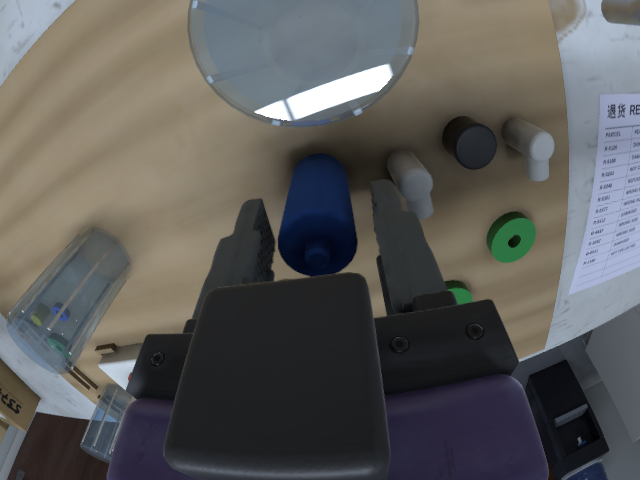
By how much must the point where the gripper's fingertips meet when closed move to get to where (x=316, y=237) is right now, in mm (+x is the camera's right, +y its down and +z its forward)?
(-2, 12, -28)

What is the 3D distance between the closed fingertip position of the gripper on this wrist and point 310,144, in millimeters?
51

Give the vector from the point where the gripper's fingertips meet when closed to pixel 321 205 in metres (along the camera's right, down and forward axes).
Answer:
(0.001, 0.000, -0.029)

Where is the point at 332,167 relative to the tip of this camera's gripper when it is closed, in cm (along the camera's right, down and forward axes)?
(0.7, -2.6, 1.3)

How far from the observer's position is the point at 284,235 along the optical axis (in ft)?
0.426

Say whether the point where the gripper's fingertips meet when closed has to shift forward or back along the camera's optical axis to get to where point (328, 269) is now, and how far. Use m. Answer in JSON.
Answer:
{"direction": "back", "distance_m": 0.018}

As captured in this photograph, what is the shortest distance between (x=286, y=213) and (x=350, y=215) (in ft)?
0.090

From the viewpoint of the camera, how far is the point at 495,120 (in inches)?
6.71

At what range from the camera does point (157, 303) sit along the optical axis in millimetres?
259

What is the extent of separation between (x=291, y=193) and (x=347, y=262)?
4.4 centimetres

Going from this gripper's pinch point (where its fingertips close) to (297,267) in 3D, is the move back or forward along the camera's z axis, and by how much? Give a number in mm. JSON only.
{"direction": "back", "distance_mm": 19}

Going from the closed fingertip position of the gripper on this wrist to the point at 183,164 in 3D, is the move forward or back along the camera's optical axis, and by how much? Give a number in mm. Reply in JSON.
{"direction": "forward", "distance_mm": 32}

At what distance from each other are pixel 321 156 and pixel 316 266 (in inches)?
3.18

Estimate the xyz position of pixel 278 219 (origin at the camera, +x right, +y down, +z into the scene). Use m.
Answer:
(-0.028, -0.014, 0.212)

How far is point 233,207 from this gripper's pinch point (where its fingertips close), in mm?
76

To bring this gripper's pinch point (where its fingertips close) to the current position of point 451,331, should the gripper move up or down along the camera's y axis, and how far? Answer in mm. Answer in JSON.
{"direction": "down", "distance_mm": 34}

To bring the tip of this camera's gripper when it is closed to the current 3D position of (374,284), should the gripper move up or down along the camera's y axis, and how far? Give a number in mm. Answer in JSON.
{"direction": "down", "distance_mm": 48}

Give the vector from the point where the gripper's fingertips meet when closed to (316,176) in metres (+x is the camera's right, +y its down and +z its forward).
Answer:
(-0.002, -0.018, -0.003)

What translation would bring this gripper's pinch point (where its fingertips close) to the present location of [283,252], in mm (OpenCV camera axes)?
(-16, 19, -23)

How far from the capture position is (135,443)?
0.173 ft
